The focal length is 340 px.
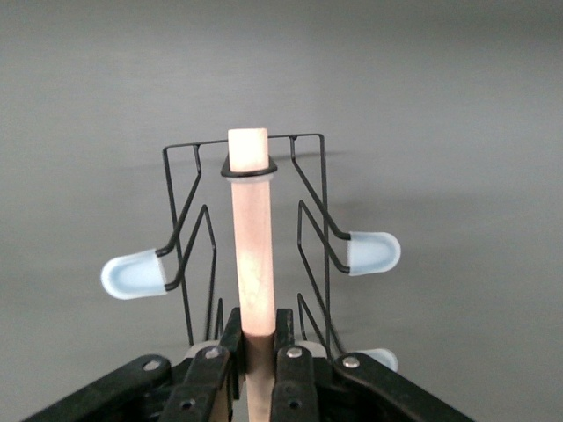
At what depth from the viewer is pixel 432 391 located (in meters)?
0.471

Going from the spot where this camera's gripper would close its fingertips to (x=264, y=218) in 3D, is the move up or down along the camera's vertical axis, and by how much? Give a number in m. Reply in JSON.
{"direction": "up", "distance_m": 0.061}

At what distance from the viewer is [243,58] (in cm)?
37.3

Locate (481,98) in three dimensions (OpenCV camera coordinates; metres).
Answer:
(0.227, -0.134, 0.389)

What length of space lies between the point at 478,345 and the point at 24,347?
60.1cm

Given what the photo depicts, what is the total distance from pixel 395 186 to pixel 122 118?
326 mm

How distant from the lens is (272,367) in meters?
0.141

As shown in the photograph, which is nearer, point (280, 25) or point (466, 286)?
point (280, 25)

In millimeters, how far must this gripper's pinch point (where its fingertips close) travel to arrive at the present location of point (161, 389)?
64

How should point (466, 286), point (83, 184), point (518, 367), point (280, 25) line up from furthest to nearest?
point (518, 367), point (466, 286), point (83, 184), point (280, 25)

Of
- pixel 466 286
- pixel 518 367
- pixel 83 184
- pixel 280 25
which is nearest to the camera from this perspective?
pixel 280 25

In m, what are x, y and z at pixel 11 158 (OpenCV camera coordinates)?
(-0.313, -0.065, 0.389)

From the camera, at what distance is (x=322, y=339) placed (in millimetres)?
428

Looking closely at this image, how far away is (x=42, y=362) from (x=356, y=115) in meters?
0.509

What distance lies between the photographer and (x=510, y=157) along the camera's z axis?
40.4 centimetres

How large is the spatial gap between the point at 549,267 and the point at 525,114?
0.199 m

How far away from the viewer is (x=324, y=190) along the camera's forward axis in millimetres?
406

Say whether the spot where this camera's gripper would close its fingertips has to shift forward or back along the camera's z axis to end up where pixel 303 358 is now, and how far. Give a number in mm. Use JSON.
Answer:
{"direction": "back", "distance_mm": 48}

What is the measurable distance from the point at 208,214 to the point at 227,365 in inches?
12.07

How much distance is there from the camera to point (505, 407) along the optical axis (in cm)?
48.0

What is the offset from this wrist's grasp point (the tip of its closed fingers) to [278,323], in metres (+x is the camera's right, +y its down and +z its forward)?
(0.008, -0.017, -0.021)

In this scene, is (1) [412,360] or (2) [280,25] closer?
(2) [280,25]

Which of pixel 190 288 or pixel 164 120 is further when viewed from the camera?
pixel 190 288

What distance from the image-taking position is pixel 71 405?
0.094 meters

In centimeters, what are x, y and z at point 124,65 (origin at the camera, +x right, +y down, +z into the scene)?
(-17.5, -16.4, 37.1)

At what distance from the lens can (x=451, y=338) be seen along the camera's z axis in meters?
0.454

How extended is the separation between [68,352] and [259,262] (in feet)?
1.478
